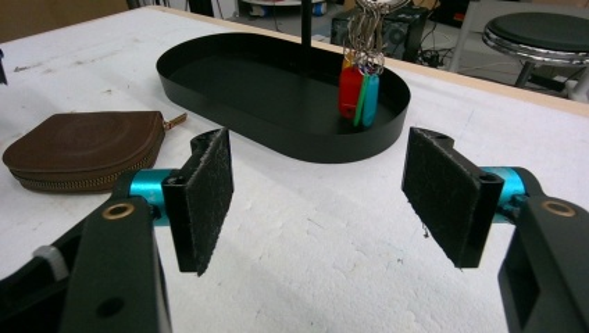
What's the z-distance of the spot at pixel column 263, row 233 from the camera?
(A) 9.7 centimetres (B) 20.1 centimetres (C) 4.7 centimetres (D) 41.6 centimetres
B

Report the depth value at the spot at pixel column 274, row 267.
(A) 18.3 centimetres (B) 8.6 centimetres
A

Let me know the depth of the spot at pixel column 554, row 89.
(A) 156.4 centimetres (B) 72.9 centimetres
A

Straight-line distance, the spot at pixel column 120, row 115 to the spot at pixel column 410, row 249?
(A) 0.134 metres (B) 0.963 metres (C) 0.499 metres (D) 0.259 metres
D

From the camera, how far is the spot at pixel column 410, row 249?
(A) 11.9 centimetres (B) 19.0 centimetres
B

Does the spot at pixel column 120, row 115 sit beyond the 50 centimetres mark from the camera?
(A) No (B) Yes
A

